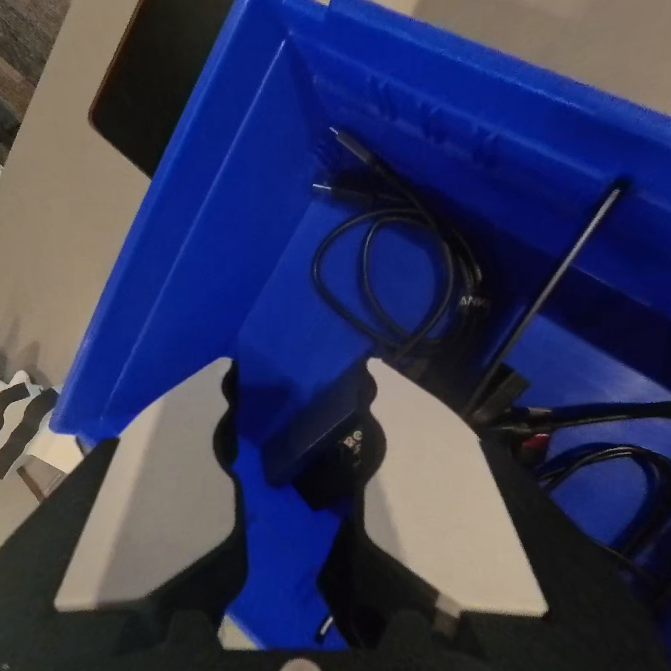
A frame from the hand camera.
Input: Which sits closer to the camera, point [524, 534] or point [590, 317], in this frame? Format: JSON
Output: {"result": "point [524, 534]"}
Input: point [206, 160] or point [66, 73] nearer to camera
Format: JSON
Output: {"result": "point [206, 160]"}
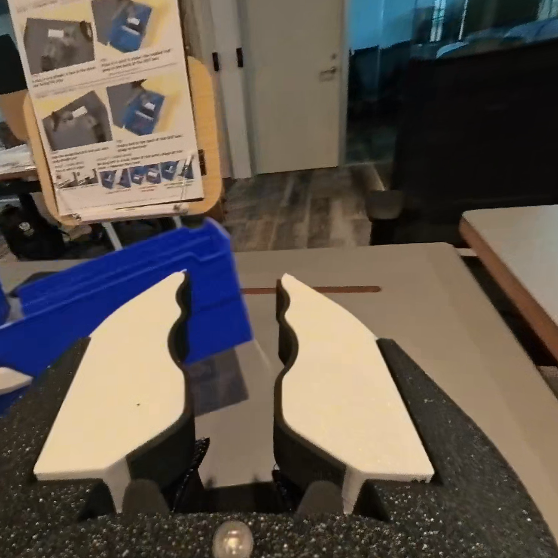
Input: Which sits closer to the camera, point [147, 419] or point [242, 214], in this frame? Format: JSON
Output: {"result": "point [147, 419]"}
Input: point [92, 480] or point [523, 449] nearer to camera
Format: JSON
Output: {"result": "point [92, 480]"}
